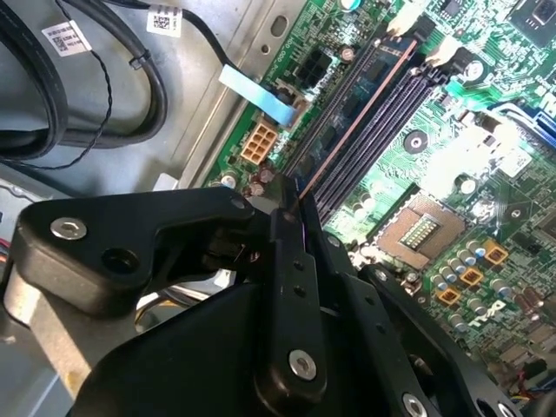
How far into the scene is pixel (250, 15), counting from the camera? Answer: 15.7 cm.
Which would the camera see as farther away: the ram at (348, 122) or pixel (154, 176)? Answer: Pixel (154, 176).
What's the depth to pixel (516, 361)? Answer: 23.2 cm.
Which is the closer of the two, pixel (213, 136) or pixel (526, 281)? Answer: Pixel (213, 136).
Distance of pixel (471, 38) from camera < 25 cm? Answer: Yes.
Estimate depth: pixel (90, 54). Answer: 16.4 cm.
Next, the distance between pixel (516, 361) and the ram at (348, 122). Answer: 20.7 cm.
